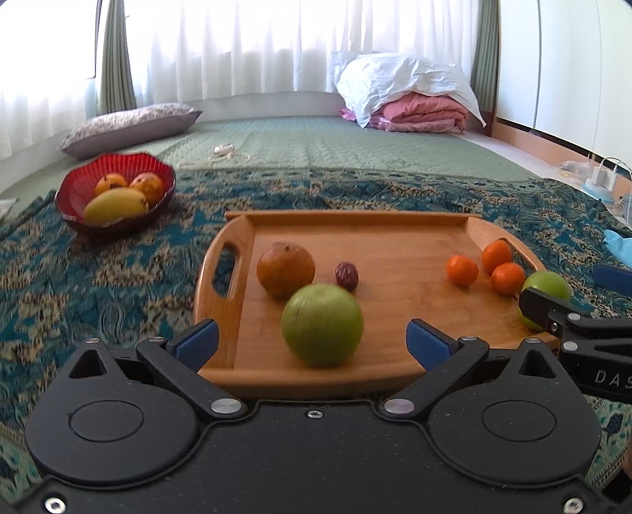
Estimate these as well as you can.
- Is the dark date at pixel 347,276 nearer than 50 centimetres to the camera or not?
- yep
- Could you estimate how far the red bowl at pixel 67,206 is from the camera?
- 33.6 centimetres
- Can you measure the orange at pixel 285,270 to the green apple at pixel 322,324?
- 7.6 centimetres
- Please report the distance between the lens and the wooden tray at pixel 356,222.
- 38.9 centimetres
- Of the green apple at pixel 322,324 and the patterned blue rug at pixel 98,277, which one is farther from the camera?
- the patterned blue rug
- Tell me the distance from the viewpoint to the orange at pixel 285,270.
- 24.4 centimetres
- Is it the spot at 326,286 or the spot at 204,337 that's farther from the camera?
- the spot at 326,286
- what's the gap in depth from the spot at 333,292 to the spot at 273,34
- 108.5 centimetres
